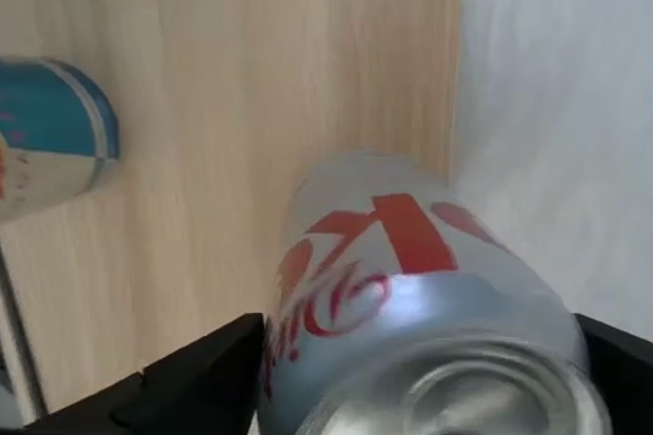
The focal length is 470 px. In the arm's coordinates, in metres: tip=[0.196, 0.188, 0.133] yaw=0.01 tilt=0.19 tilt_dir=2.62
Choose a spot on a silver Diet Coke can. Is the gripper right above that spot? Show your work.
Silver Diet Coke can: pixel (418, 336)
Spot straight below the gripper: (414, 337)
Offset right in the image ≈ 0.003 m
Offset up in the image ≈ 0.016 m
Image right, in the arm's axes = (cos(yaw), sin(yaw)) = (cos(0.01), sin(0.01)) = (1.000, 0.010)
Image up, in the arm's axes = (-sin(yaw), cos(yaw)) = (-0.010, 1.000)
Move = offset right × image right + offset up × image up = 0.003 × (1.000, 0.010) + 0.016 × (-0.010, 1.000) = (0.003, 0.016) m
Goal = tip + move = (0.196, 0.188) + (0.003, 0.016) = (0.199, 0.204) m
Distance to move = √(0.003² + 0.016²) = 0.016 m
Lined up (within 0.02 m)? 0.016 < 0.02, so yes
